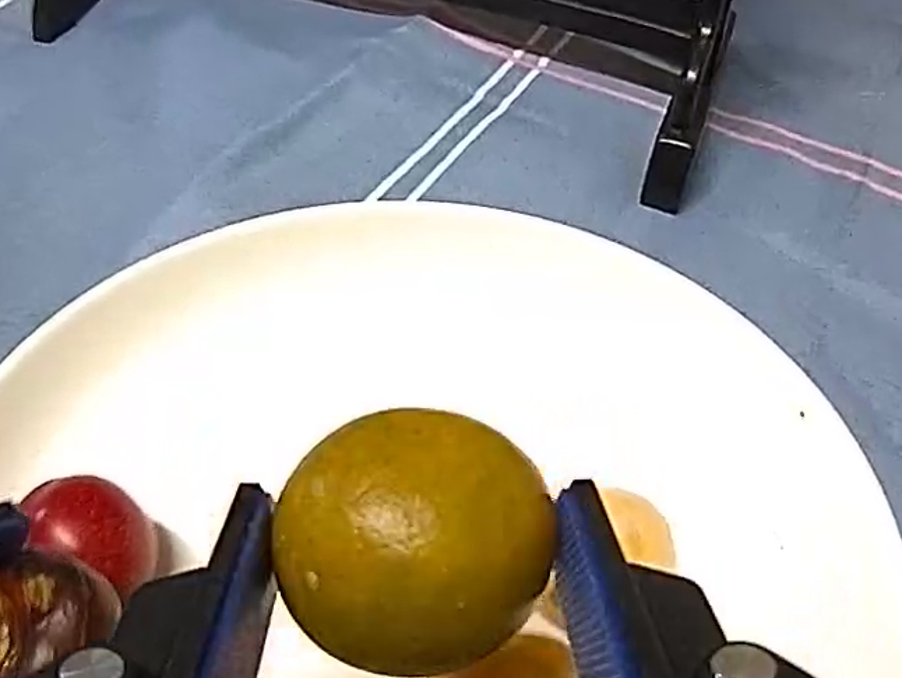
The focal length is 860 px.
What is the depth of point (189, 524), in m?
0.222
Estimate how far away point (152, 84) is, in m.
0.378
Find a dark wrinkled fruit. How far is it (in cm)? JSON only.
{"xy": [41, 608], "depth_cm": 13.3}
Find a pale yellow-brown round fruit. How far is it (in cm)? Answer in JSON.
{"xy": [413, 533], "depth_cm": 10.2}
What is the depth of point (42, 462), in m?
0.222
